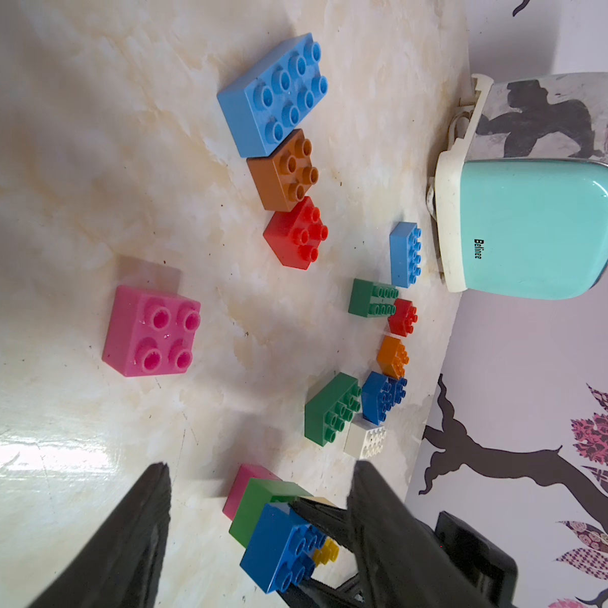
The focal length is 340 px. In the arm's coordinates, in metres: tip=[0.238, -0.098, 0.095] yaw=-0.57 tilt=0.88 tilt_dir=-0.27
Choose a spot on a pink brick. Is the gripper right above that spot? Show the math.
Pink brick: at (156, 319)
Where the gripper would land: (112, 385)
Gap right in the picture ≈ 0.012 m
Gap up in the picture ≈ 0.029 m
Picture right, in the arm's axes = (cos(yaw), sin(yaw)) = (cos(-0.57), sin(-0.57)) = (0.842, -0.540)
Picture up, in the arm's axes = (-sin(yaw), cos(yaw)) = (0.540, 0.842)
Move = gap right × picture right + gap up × picture up = 0.012 × (0.842, -0.540) + 0.029 × (0.540, 0.842) = (0.026, 0.018) m
New position = tip + move = (0.238, -0.098) + (0.026, 0.018) = (0.264, -0.080) m
Length of the move = √(0.026² + 0.018²) = 0.032 m
Lined up (within 0.02 m)? 0.032 ≥ 0.02, so no
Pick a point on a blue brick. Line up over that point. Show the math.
Blue brick: at (271, 98)
Where the gripper would land: (112, 385)
Gap right in the picture ≈ 0.077 m
Gap up in the picture ≈ 0.117 m
Picture right, in the arm's axes = (cos(yaw), sin(yaw)) = (cos(-0.57), sin(-0.57)) = (0.842, -0.540)
Picture up, in the arm's axes = (-sin(yaw), cos(yaw)) = (0.540, 0.842)
Move = gap right × picture right + gap up × picture up = 0.077 × (0.842, -0.540) + 0.117 × (0.540, 0.842) = (0.128, 0.057) m
New position = tip + move = (0.238, -0.098) + (0.128, 0.057) = (0.366, -0.041) m
Length of the move = √(0.128² + 0.057²) = 0.140 m
Lined up before moving (within 0.02 m)? 0.140 ≥ 0.02, so no
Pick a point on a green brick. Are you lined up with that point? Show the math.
Green brick: at (332, 408)
Where the gripper would land: (112, 385)
Gap right in the picture ≈ 0.175 m
Gap up in the picture ≈ -0.086 m
Picture right, in the arm's axes = (cos(yaw), sin(yaw)) = (cos(-0.57), sin(-0.57)) = (0.842, -0.540)
Picture up, in the arm's axes = (-sin(yaw), cos(yaw)) = (0.540, 0.842)
Move = gap right × picture right + gap up × picture up = 0.175 × (0.842, -0.540) + (-0.086) × (0.540, 0.842) = (0.101, -0.167) m
New position = tip + move = (0.238, -0.098) + (0.101, -0.167) = (0.339, -0.265) m
Length of the move = √(0.101² + (-0.167)²) = 0.195 m
Lined up (within 0.02 m)? 0.195 ≥ 0.02, so no
